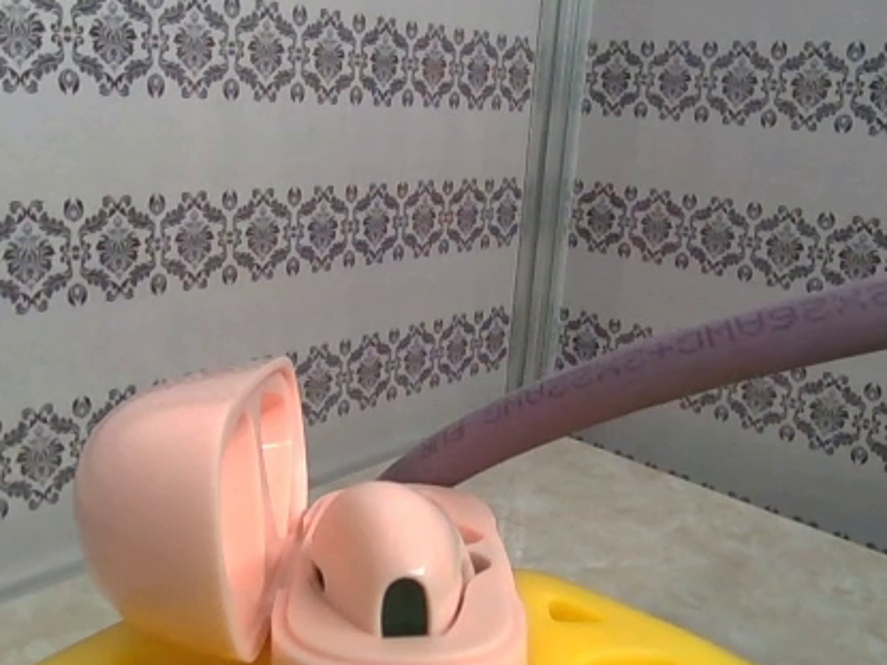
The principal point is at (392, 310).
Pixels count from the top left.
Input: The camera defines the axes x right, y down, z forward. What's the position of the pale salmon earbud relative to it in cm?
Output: (0.0, 1.8, 6.5)
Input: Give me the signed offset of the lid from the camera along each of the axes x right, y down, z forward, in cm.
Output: (-1.5, 1.4, 6.3)
